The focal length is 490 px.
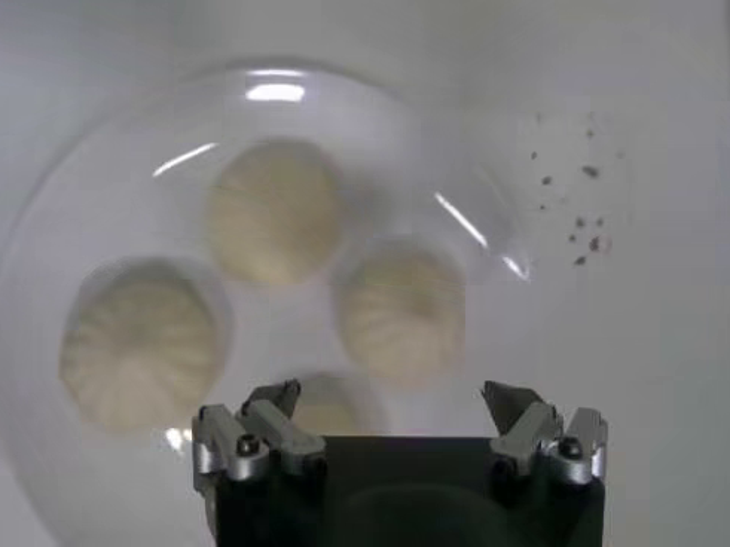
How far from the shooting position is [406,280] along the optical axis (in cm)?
31.0

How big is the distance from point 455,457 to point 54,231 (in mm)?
240

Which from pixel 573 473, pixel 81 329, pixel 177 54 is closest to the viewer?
pixel 573 473

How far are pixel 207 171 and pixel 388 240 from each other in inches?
4.62

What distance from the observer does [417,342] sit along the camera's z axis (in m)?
0.309

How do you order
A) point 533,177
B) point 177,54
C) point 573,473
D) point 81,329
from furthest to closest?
point 533,177, point 177,54, point 81,329, point 573,473

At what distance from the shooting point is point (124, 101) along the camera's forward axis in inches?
11.44

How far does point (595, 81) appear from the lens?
1.145 ft

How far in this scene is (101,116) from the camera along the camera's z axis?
0.944 feet

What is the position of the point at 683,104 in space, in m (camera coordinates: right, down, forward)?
(0.240, -0.127, 0.362)

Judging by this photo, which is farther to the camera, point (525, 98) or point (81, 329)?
point (525, 98)

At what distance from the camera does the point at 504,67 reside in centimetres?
33.7

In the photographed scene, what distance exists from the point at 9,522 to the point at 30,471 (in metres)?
0.037

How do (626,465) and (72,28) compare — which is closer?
(72,28)

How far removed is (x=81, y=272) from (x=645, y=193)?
37.6 cm

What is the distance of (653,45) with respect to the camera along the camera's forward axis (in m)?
0.360

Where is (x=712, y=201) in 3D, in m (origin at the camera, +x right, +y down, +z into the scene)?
(0.262, -0.054, 0.360)

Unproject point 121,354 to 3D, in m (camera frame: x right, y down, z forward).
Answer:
(-0.139, 0.046, 0.277)

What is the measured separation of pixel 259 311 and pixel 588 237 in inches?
9.05

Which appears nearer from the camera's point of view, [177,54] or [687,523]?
[177,54]

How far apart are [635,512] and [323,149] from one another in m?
0.325

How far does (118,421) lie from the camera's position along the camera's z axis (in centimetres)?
27.5

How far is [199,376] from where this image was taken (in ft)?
0.937
